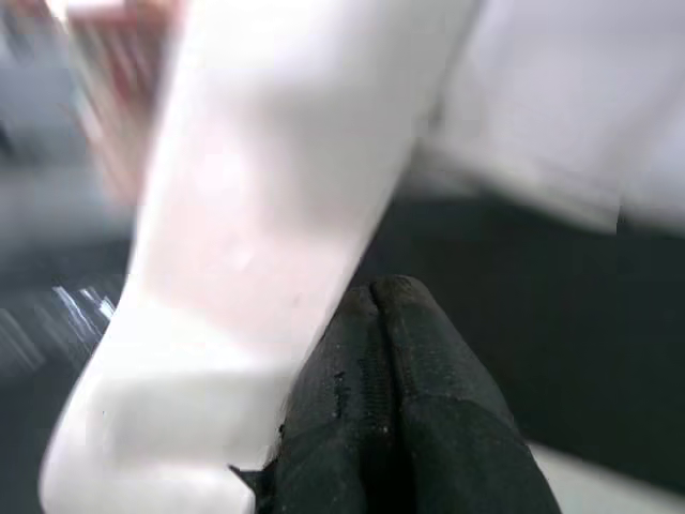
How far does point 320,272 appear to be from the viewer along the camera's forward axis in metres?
0.076

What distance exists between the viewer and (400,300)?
0.077 metres

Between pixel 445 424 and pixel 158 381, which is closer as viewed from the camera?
pixel 445 424

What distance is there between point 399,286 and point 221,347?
1.45 inches

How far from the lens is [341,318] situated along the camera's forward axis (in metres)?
0.076

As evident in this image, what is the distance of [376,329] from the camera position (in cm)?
7.2

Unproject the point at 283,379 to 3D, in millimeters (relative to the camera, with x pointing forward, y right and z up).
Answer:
(84, -12, -23)

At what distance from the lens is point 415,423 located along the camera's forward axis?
2.31 inches

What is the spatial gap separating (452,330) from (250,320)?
0.118ft

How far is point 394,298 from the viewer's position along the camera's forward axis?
78 mm

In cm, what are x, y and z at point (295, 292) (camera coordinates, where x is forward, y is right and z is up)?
(7.7, -0.9, -0.6)

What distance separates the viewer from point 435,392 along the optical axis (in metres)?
0.060

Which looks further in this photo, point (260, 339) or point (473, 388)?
point (260, 339)

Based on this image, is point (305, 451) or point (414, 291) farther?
point (414, 291)

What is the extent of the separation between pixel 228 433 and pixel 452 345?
0.052m

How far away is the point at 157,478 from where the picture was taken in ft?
0.317

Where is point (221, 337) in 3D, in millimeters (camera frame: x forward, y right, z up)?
(86, -24, -15)

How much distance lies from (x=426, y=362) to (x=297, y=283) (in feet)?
0.086

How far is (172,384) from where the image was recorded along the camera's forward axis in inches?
3.64
